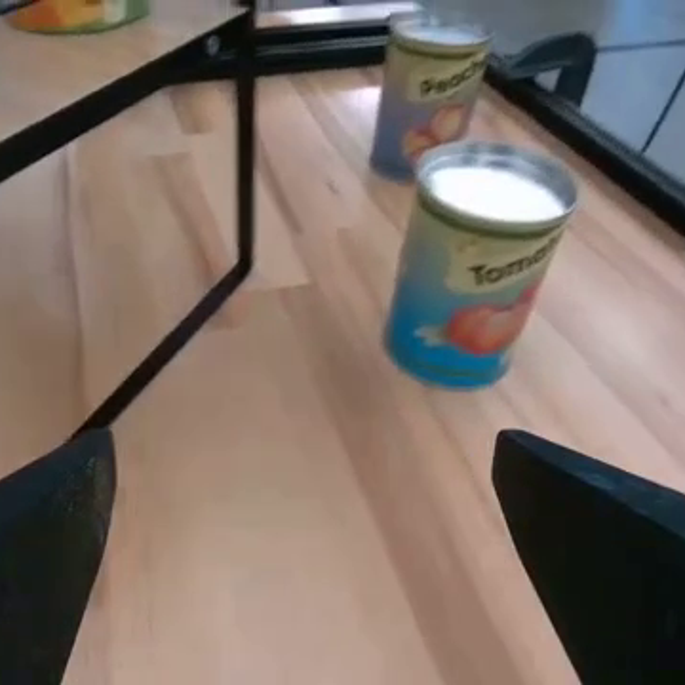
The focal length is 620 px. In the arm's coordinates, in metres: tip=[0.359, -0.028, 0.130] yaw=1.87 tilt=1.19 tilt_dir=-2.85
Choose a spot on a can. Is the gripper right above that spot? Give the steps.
Can: at (495, 191)
Where the gripper would land: below the image
Error right in the image ≈ 0.092 m
Error up in the image ≈ 0.170 m
Image right, in the arm's axes = (cos(yaw), sin(yaw)) = (cos(1.87), sin(1.87)) = (-0.295, 0.956)
Image up, in the arm's axes = (-sin(yaw), cos(yaw)) = (-0.956, -0.295)
Move = error right * image right + error up * image up = 0.092 * (-0.295, 0.956) + 0.170 * (-0.956, -0.295) = (-0.190, 0.038) m
Goal = tip + move = (0.359, -0.028) + (-0.190, 0.038) = (0.169, 0.010) m
Distance to move = sqrt((-0.190)^2 + 0.038^2) = 0.194 m
Lined up (within 0.02 m)? 0.194 >= 0.02, so no
